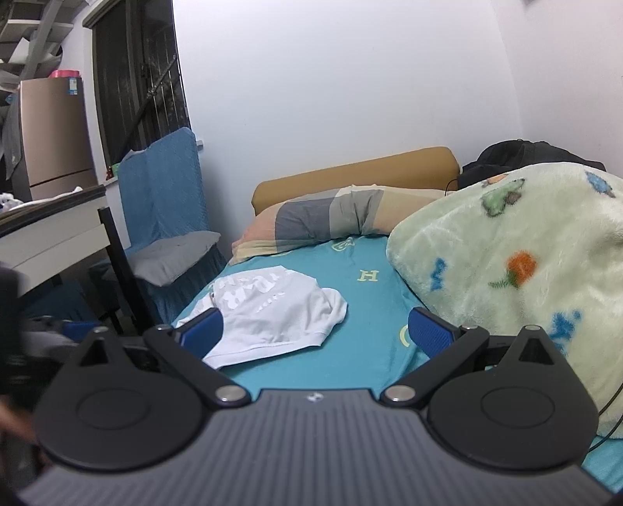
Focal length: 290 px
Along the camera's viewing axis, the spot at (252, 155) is 1.244 meters out.
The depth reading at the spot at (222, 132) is 1.244 meters.
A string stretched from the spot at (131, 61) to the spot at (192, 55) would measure 0.593 meters.
